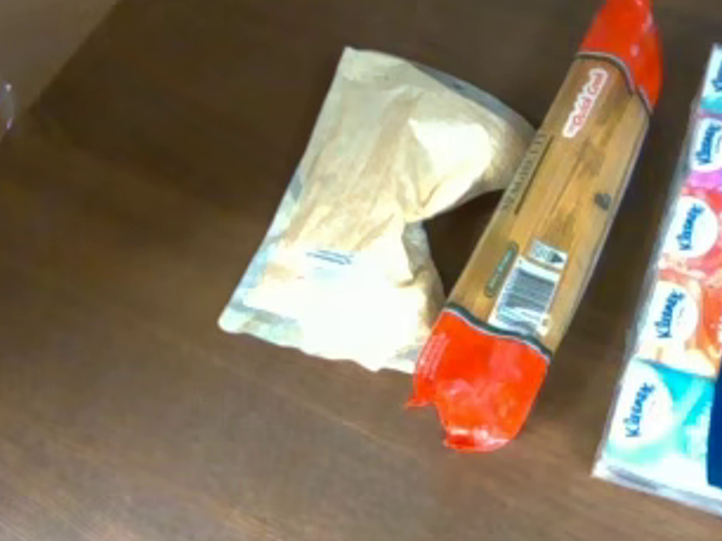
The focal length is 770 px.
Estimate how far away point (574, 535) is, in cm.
40.0
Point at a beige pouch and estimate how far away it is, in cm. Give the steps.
Position in the image: (421, 140)
Edge pixels: (316, 356), (446, 75)
Apparent size = √((446 − 316)² + (356 − 75)²) = 310 px
True size ≈ 19.8 cm
Distance from the camera = focal length × true size / apparent size = 770 × 19.8 / 310 = 49.2 cm
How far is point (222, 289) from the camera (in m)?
0.495
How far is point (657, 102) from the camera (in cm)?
51.3
